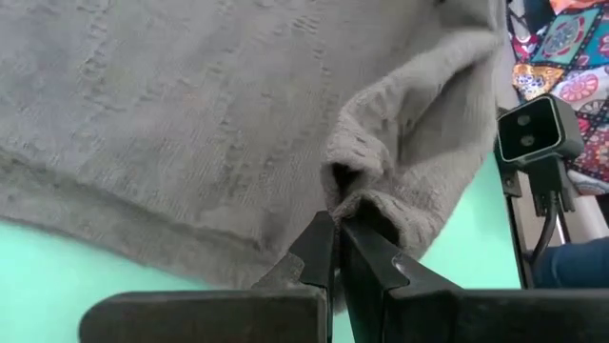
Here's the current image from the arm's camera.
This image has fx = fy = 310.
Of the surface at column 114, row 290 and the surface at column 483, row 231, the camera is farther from the surface at column 483, row 231.
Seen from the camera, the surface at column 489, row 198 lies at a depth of 248 millimetres.
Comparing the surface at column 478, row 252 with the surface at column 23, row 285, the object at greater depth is the surface at column 478, row 252.
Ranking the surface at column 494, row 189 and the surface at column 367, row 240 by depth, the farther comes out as the surface at column 494, row 189.
